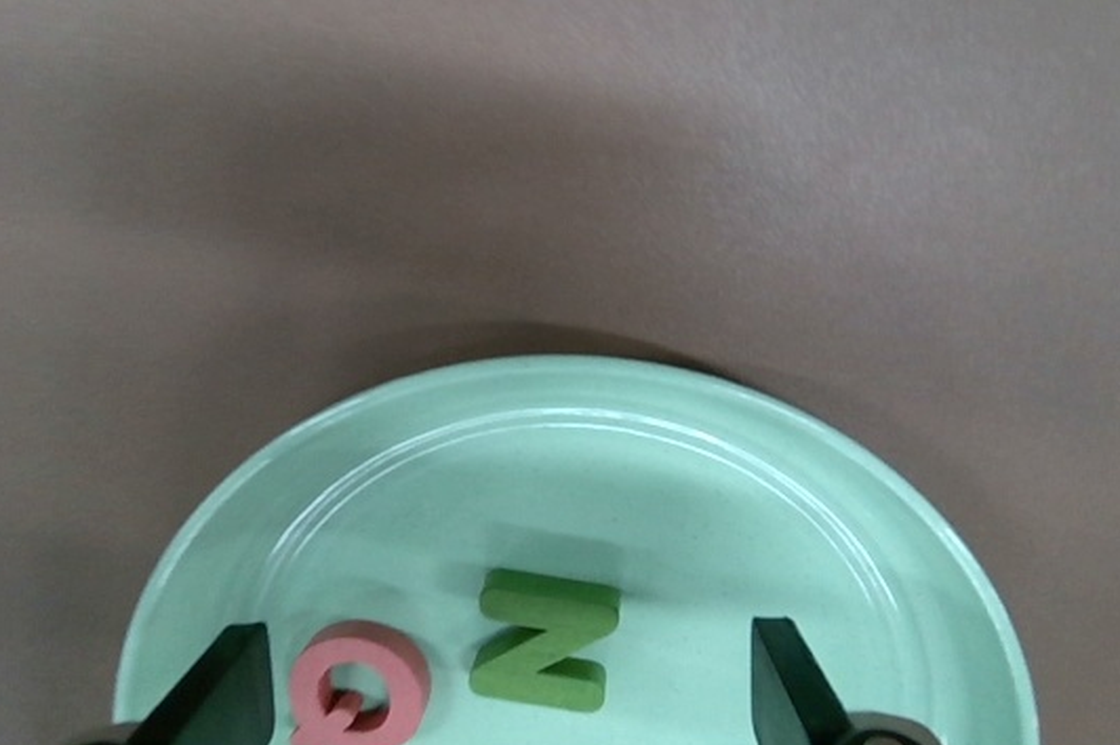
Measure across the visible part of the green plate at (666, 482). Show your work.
True size ≈ 17.2 cm
Edges: (144, 597), (996, 597)
Size in pixels = 996 - 144 = 852 px
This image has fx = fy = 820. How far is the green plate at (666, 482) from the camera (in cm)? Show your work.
Distance from the camera = focal length · true size / size in pixels = 820 · 17.2 / 852 = 16.6 cm
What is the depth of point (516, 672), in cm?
18.6
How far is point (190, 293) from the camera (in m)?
0.177
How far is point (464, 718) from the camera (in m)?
0.198
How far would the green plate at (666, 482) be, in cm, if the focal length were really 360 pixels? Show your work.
Distance from the camera = focal length · true size / size in pixels = 360 · 17.2 / 852 = 7.3 cm
